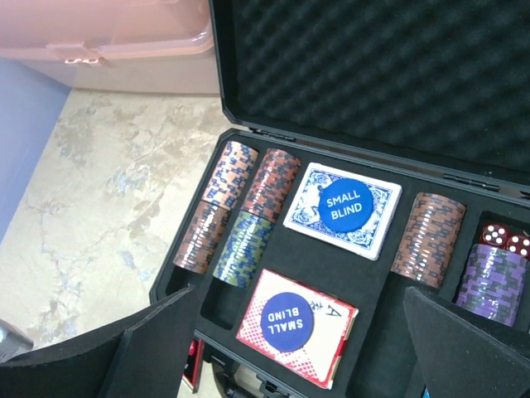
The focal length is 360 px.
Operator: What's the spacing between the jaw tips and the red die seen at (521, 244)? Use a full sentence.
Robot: The Euclidean distance from the gripper fingertips to the red die seen at (521, 244) is 20.3 cm.
